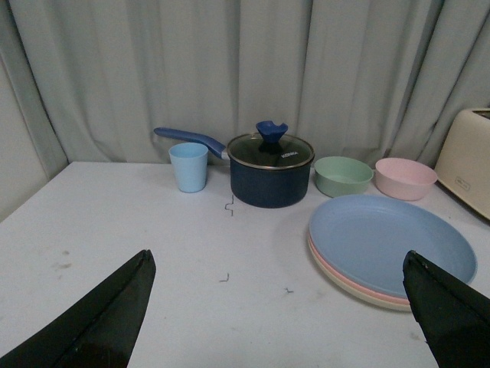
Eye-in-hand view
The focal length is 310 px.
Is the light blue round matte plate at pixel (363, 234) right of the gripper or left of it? Right.
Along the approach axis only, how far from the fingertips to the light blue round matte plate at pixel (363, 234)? 12.6 inches.
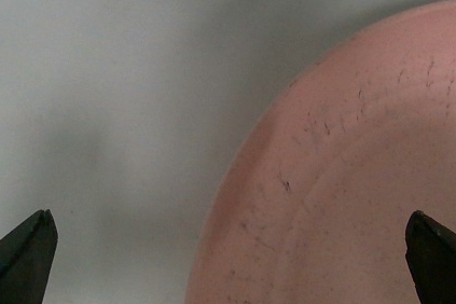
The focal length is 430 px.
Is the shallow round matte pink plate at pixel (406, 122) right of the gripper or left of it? Right.
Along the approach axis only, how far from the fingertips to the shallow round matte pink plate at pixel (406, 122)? 2.3 inches.
